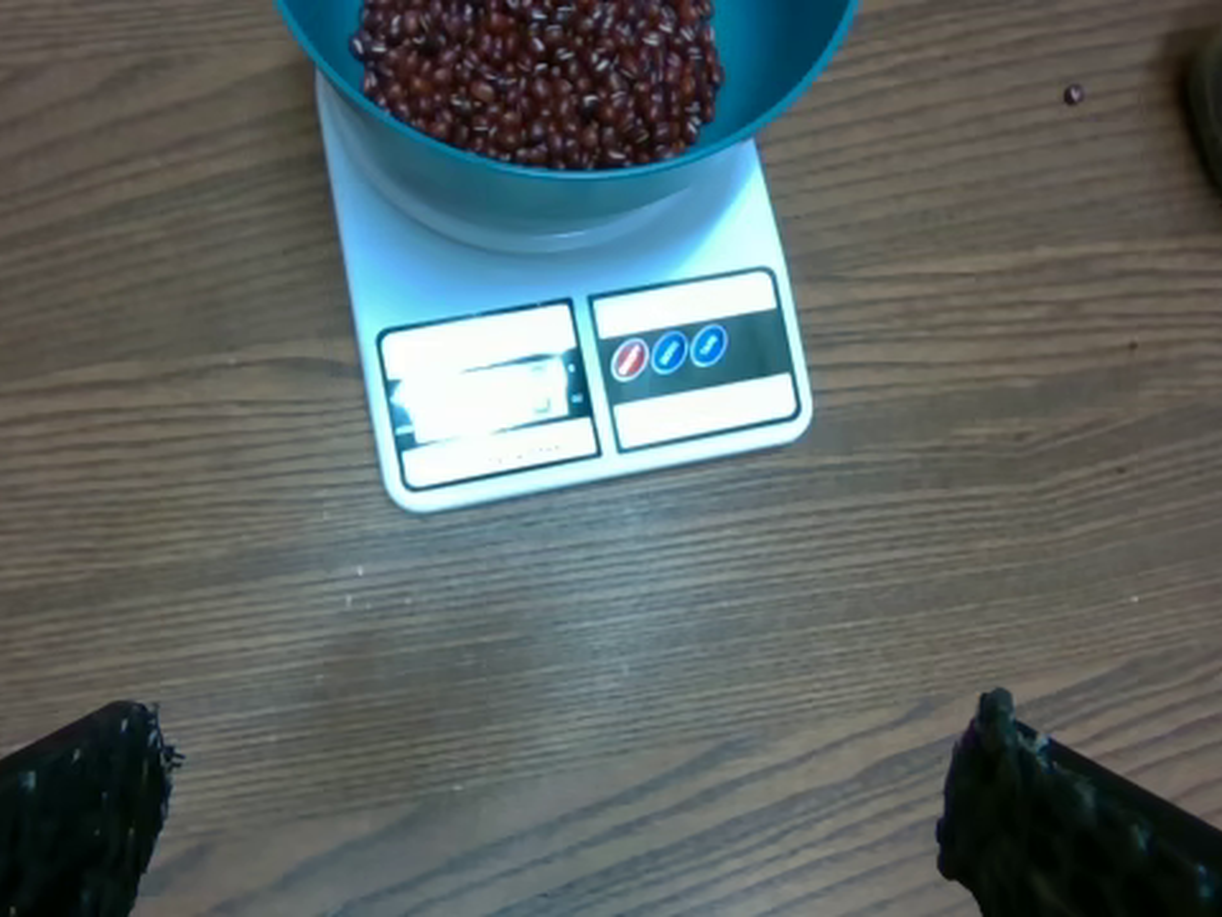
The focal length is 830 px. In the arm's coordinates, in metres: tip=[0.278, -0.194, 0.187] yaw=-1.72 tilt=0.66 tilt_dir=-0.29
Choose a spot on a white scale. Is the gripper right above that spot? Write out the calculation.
White scale: at (581, 355)
Going straight down, the gripper lands at: (506, 665)
Offset right in the image ≈ 0.023 m
Offset up in the image ≈ 0.105 m
Image right, in the arm's axes = (cos(yaw), sin(yaw)) = (cos(-1.72), sin(-1.72)) = (-0.149, -0.989)
Image up, in the arm's axes = (-sin(yaw), cos(yaw)) = (0.989, -0.149)
Move = offset right × image right + offset up × image up = 0.023 × (-0.149, -0.989) + 0.105 × (0.989, -0.149) = (0.100, -0.038) m
New position = tip + move = (0.278, -0.194) + (0.100, -0.038) = (0.378, -0.232) m
Distance to move = √(0.100² + (-0.038)²) = 0.107 m
Lined up (within 0.02 m)? 0.107 ≥ 0.02, so no
